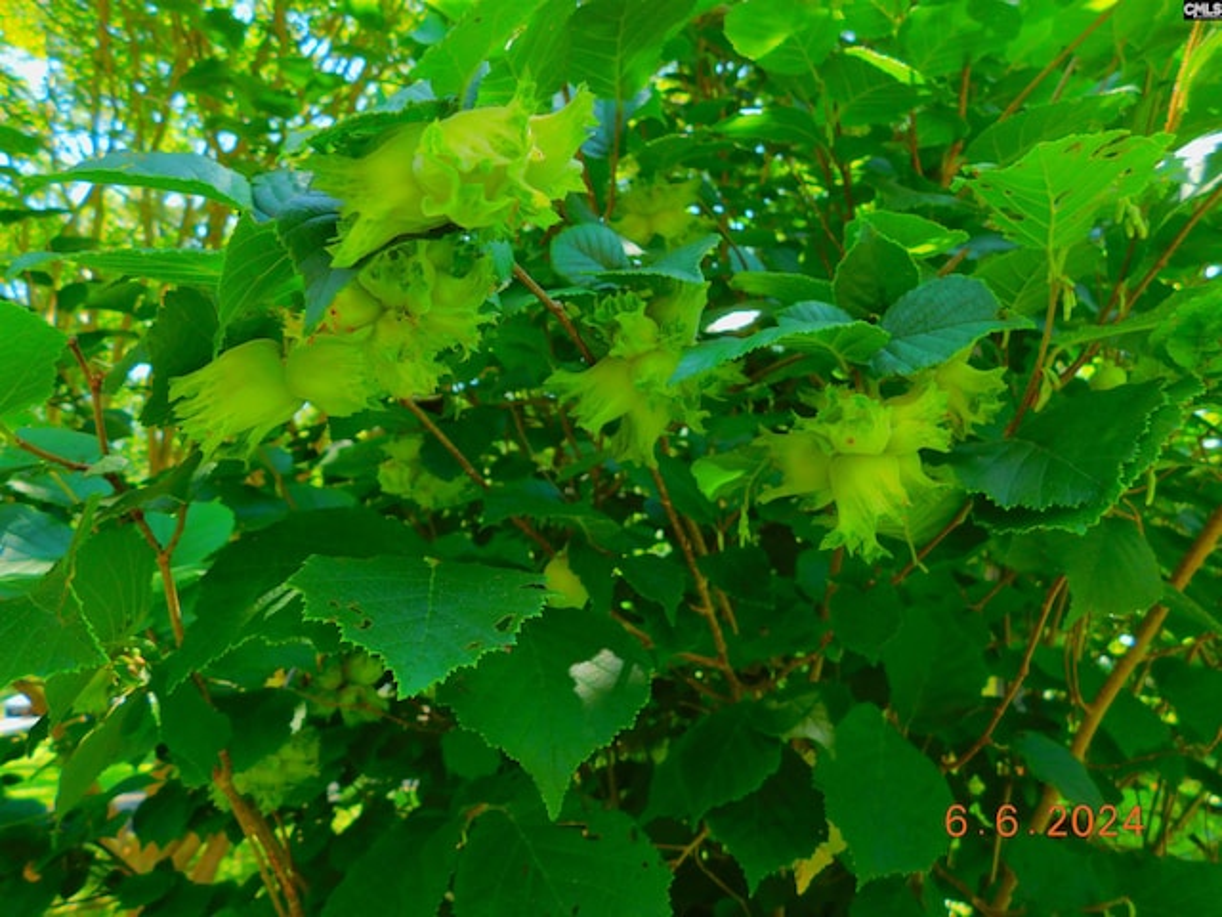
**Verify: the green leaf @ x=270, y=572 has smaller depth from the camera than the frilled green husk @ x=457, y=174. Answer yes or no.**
No.

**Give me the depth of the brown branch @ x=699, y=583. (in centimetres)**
Roughly 52.2 centimetres.

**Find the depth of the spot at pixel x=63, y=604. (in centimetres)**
Maybe 39.5 centimetres.

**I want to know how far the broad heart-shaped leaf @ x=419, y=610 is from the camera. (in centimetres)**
Estimated at 36.6 centimetres.

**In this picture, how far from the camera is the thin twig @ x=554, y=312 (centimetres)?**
Maybe 39.1 centimetres.

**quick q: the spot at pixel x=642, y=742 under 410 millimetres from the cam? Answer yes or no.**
No.

